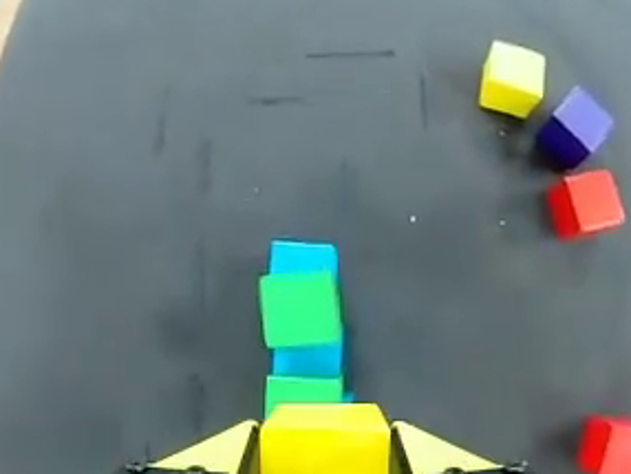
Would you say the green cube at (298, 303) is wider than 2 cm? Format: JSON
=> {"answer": true}
